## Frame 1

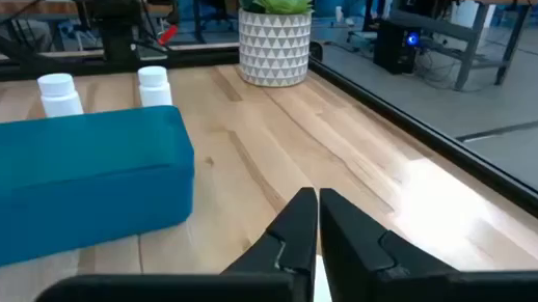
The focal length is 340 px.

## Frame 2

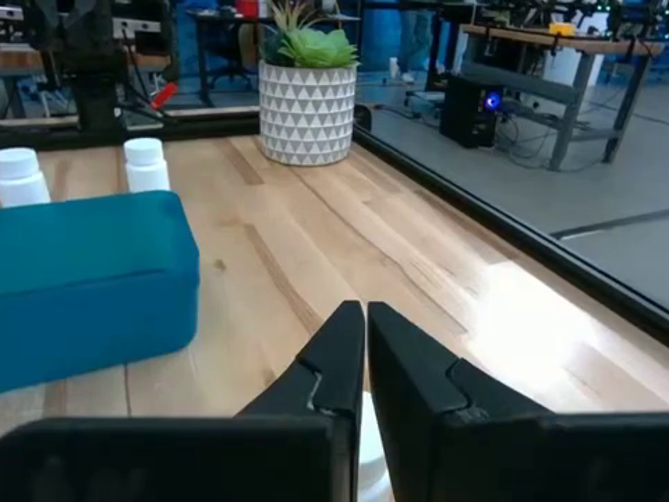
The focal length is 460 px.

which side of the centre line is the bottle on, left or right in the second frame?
Left
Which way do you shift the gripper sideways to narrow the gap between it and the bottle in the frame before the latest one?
Left
